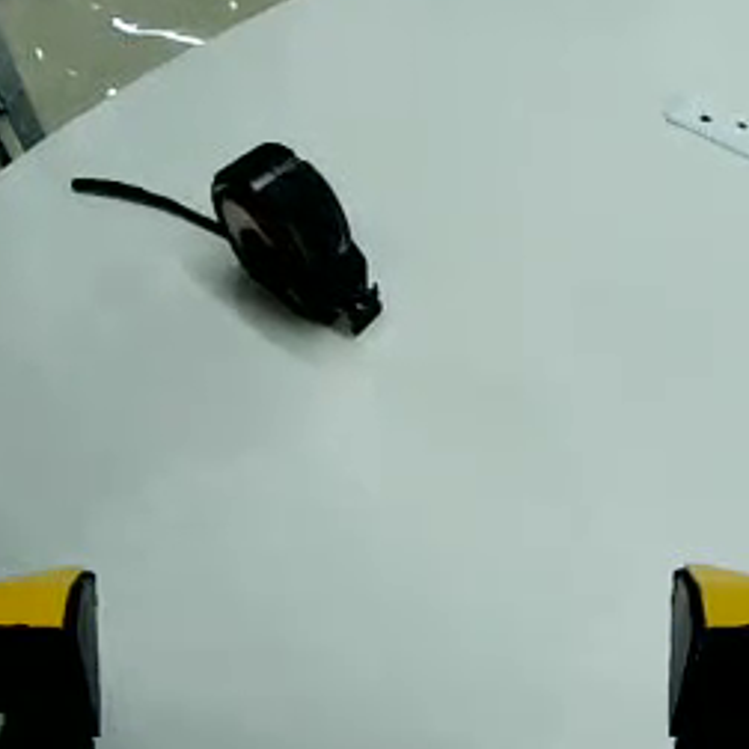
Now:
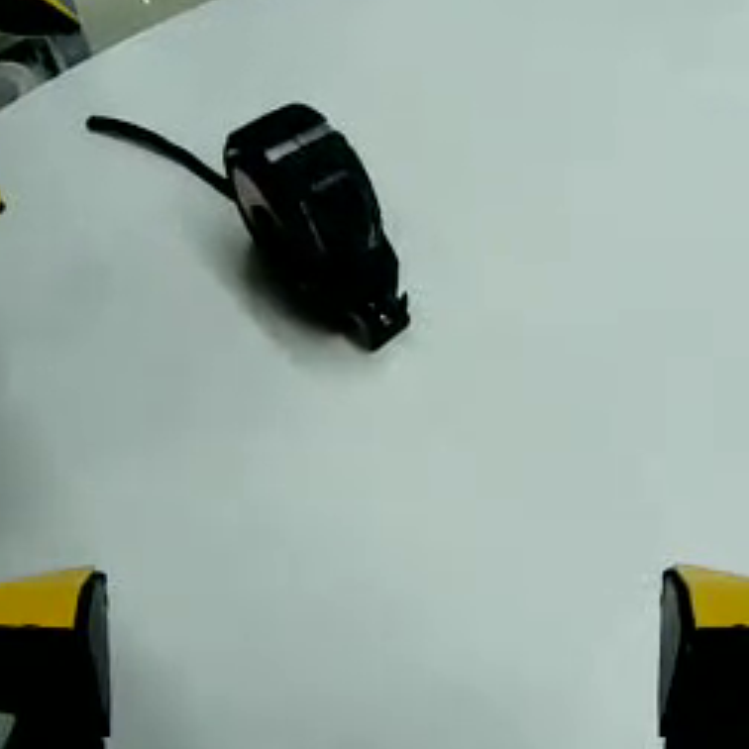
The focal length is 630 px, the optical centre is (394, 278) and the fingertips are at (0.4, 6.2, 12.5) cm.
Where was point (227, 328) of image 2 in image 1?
[227, 341]
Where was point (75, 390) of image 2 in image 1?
[104, 408]
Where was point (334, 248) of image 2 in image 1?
[315, 255]
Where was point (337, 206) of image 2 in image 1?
[313, 221]
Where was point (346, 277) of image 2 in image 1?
[325, 279]
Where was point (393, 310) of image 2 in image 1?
[367, 299]
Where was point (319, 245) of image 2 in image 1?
[304, 253]
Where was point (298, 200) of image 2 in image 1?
[283, 219]
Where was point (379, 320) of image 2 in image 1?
[357, 309]
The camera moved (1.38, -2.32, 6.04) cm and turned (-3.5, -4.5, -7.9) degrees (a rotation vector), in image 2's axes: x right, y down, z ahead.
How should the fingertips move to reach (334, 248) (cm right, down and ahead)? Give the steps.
In image 1: (315, 255)
Lens distortion: small
Without the rotation = (315, 255) rotated by (3.5, 4.5, 7.9) degrees = (371, 209)
Parallax in y = 209 - 248 = -39 px
Pixels from centre = 209 - 278 = -69 px
Depth = (focal length * move down - pixels from centre * move ahead) / parallax = (630 * (-2.32) - (-69) * 6.04) / (-39) = (-1461.6 - (-416.76)) / (-39) = -1044.84 / (-39) = 26.8 cm
Right of the camera = (x - centre x) * depth / focal length = (334 - 394) * 26.8 / 630 = -2.6 cm
Down from the camera = (y - centre y) * depth / focal length = (248 - 278) * 26.8 / 630 = -1.3 cm
Offset = (right, down, depth) - fingertips = (-2.6, -1.3, 26.8) - (0.4, 6.2, 12.5) = (-3.0, -7.5, 14.3) cm
Would closing now pinch that exact spot? no
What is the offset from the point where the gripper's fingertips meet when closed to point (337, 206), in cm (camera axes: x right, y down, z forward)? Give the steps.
In image 1: (313, 221)
Lens distortion: small
Without the rotation = (313, 221) rotated by (3.5, 4.5, 7.9) degrees = (374, 175)
Parallax in x = 374 - 337 = 37 px
Pixels from centre = 374 - 394 = -20 px
Depth = (focal length * move right - pixels from centre * move ahead) / parallax = (630 * 1.38 - (-20) * 6.04) / 37 = (869.4 - (-120.8)) / 37 = 990.2 / 37 = 26.8 cm
Right of the camera = (x - centre x) * depth / focal length = (337 - 394) * 26.8 / 630 = -2.4 cm
Down from the camera = (y - centre y) * depth / focal length = (206 - 278) * 26.8 / 630 = -3.1 cm
Offset = (right, down, depth) - fingertips = (-2.4, -3.1, 26.8) - (0.4, 6.2, 12.5) = (-2.8, -9.3, 14.3) cm
Would closing now pinch that exact spot? no
